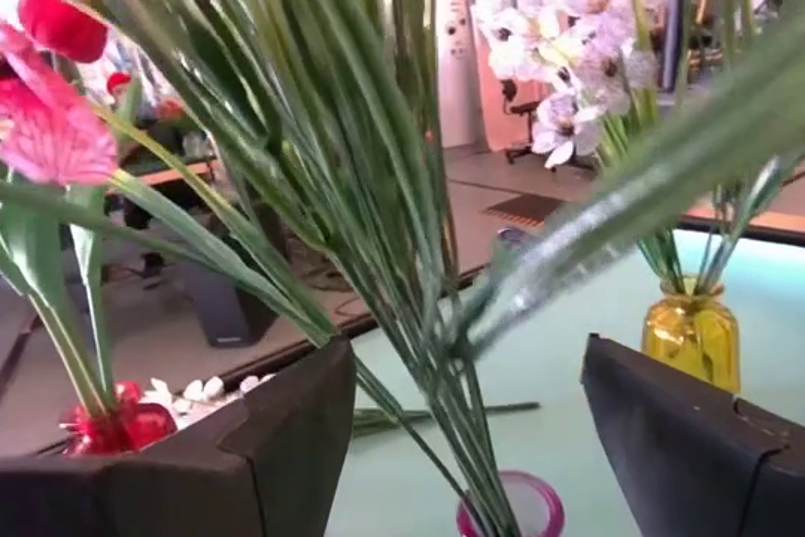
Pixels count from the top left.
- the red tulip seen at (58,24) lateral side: Left
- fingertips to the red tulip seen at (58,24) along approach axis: 0.138 m
